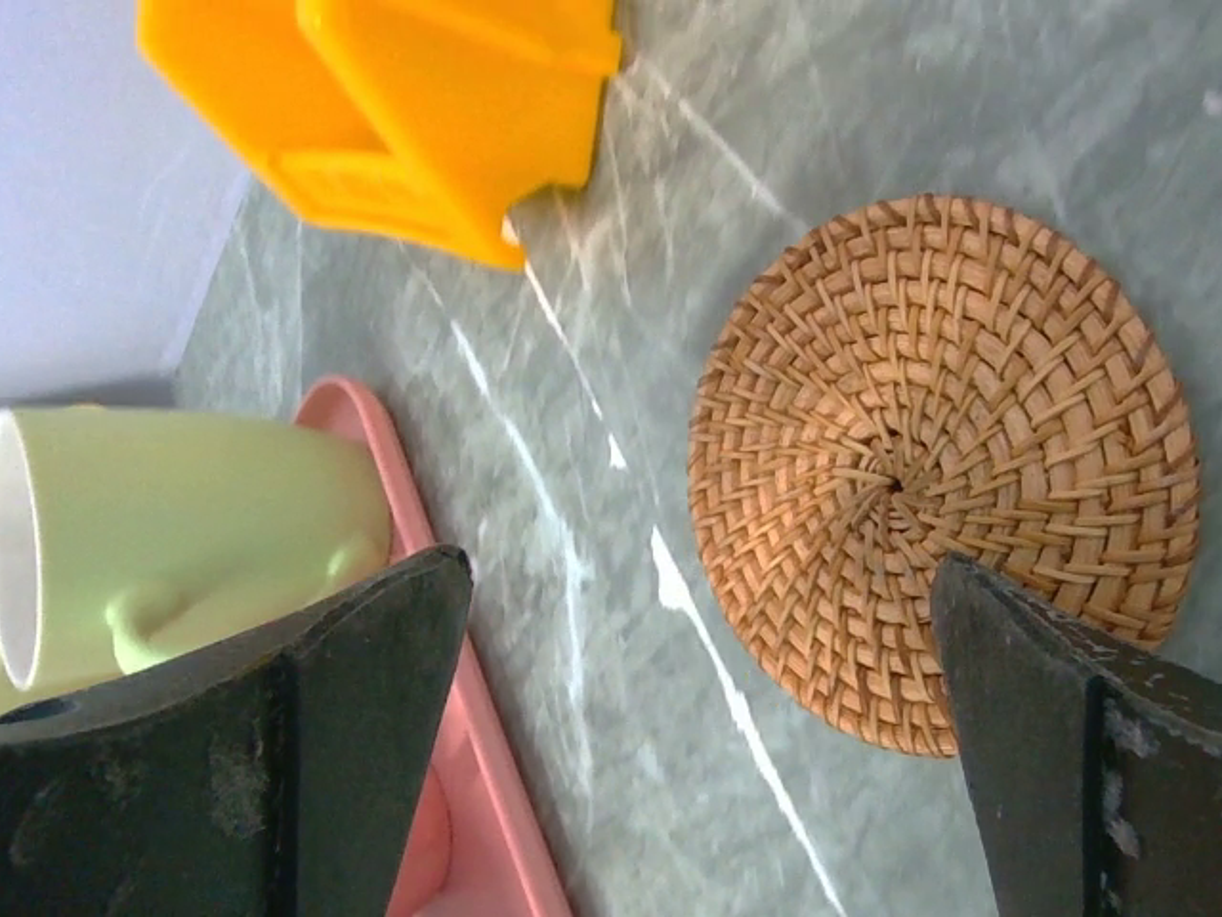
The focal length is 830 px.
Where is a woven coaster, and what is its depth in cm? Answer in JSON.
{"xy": [938, 409], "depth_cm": 14.6}
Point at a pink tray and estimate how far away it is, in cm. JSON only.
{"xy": [478, 864], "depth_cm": 26.6}
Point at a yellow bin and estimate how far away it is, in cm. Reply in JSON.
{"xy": [403, 109], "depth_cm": 17.0}
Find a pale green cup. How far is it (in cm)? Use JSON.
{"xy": [178, 520], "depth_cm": 23.5}
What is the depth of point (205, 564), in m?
0.239
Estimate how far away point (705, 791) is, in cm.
20.3
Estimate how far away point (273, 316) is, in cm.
36.7
